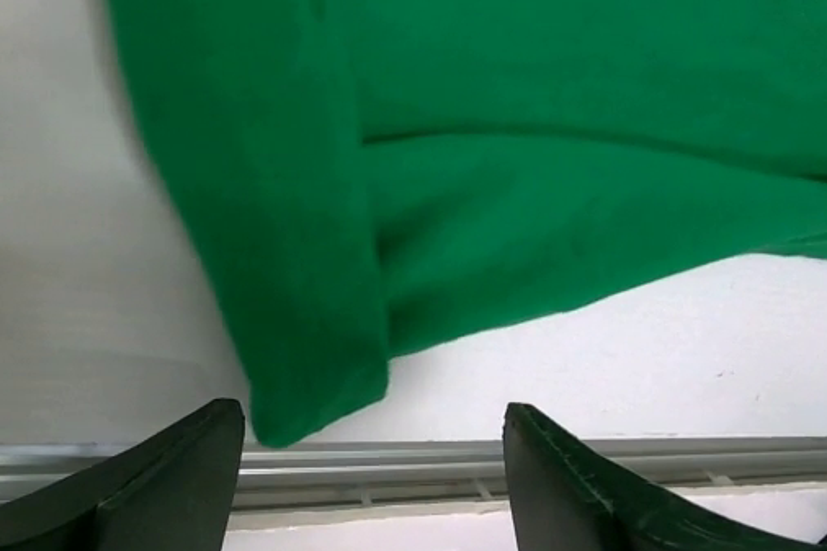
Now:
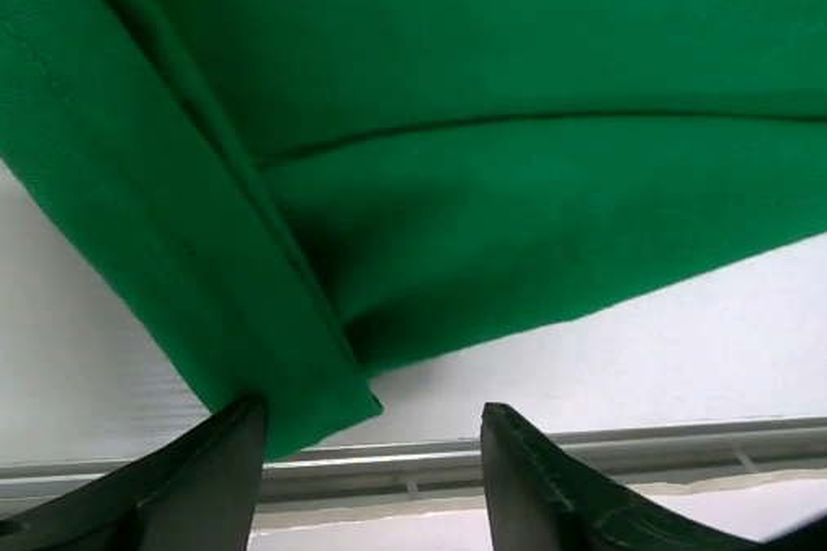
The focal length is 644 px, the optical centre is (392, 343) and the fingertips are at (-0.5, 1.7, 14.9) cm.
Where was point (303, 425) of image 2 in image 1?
[324, 405]
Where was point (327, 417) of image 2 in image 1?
[345, 398]
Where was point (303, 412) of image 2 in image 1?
[330, 390]
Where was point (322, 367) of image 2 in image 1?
[364, 341]
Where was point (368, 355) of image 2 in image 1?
[398, 334]
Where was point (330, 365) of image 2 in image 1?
[371, 340]
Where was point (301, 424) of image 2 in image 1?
[323, 403]
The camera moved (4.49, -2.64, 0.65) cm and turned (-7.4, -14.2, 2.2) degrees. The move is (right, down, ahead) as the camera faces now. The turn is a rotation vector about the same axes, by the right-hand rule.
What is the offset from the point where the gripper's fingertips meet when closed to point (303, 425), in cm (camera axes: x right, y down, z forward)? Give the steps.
In image 1: (324, 405)
Lens distortion: small
Corrected for the turn = (324, 405) rotated by (7.4, 14.2, -2.2) degrees = (485, 321)
Shift in x = 485 - 303 = 182 px
Pixels from centre = 485 - 392 = 93 px
Depth = (focal length * move right - pixels from centre * move ahead) / shift = (644 * 4.49 - 93 * 0.65) / 182 = (2891.56 - 60.45) / 182 = 2831.11 / 182 = 15.6 cm
Right of the camera = (x - centre x) * depth / focal length = (303 - 392) * 15.6 / 644 = -2.2 cm
Down from the camera = (y - centre y) * depth / focal length = (425 - 343) * 15.6 / 644 = 2.0 cm
Offset = (right, down, depth) - fingertips = (-2.2, 2.0, 15.6) - (-0.5, 1.7, 14.9) = (-1.7, 0.3, 0.7) cm
Between the fingers? yes
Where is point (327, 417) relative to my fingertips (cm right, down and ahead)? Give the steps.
In image 1: (345, 398)
Lens distortion: small
Corrected for the turn = (345, 398) rotated by (7.4, 14.2, -2.2) degrees = (507, 313)
Shift in x = 507 - 327 = 180 px
Pixels from centre = 507 - 392 = 115 px
Depth = (focal length * move right - pixels from centre * move ahead) / shift = (644 * 4.49 - 115 * 0.65) / 180 = (2891.56 - 74.75) / 180 = 2816.81 / 180 = 15.6 cm
Right of the camera = (x - centre x) * depth / focal length = (327 - 392) * 15.6 / 644 = -1.6 cm
Down from the camera = (y - centre y) * depth / focal length = (417 - 343) * 15.6 / 644 = 1.8 cm
Offset = (right, down, depth) - fingertips = (-1.6, 1.8, 15.6) - (-0.5, 1.7, 14.9) = (-1.1, 0.1, 0.7) cm
Between the fingers? yes
